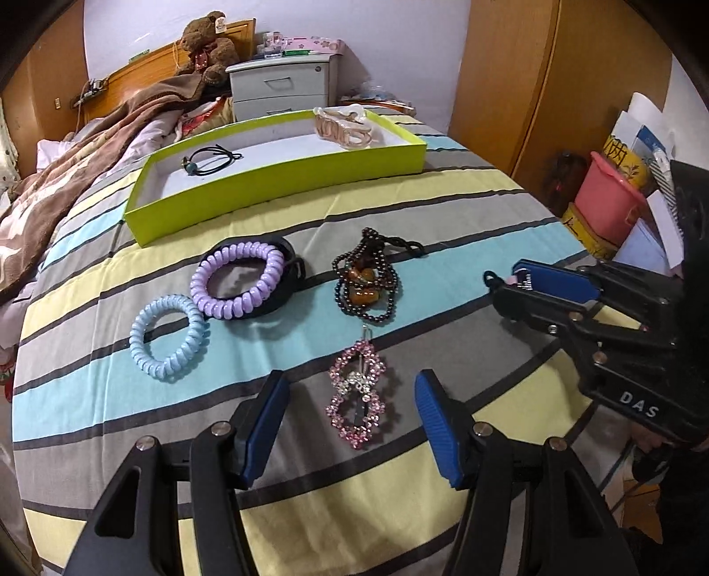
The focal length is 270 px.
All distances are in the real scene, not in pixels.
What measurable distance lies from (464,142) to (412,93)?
42.4 centimetres

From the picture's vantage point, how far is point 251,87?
74.2 cm

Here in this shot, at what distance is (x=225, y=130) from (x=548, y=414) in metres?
0.40

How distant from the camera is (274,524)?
83 millimetres

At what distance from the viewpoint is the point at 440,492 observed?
0.10 m

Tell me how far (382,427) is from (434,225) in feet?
0.50

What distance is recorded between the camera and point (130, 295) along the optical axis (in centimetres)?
14.6

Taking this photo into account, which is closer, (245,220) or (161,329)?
(161,329)

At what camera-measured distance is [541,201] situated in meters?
0.70

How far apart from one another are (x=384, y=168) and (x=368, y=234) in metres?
0.10

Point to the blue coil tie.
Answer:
(168, 337)

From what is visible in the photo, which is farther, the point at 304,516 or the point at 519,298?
the point at 519,298

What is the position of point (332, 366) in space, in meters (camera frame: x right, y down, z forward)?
(-0.009, 0.030, 0.129)

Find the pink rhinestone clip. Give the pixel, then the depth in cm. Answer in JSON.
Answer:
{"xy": [356, 395], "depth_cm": 12.0}

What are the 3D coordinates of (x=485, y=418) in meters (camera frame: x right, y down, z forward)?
(0.067, 0.056, 0.115)

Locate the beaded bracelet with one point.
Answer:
(365, 284)

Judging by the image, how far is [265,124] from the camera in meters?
0.27

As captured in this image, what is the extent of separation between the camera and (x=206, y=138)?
24.4cm

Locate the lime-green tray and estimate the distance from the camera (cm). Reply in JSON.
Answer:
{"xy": [282, 191], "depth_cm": 20.3}

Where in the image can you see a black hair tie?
[212,157]

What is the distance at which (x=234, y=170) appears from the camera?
0.770 feet

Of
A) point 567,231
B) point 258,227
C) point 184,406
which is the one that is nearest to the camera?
point 184,406
